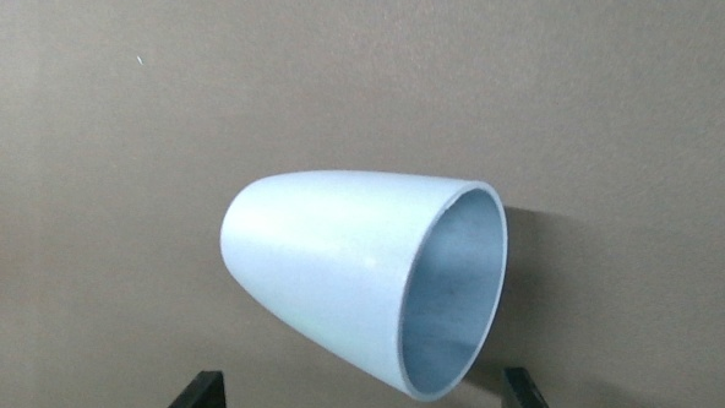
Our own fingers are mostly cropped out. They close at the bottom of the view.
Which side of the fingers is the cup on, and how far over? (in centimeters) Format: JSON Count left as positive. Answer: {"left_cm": -0.7}
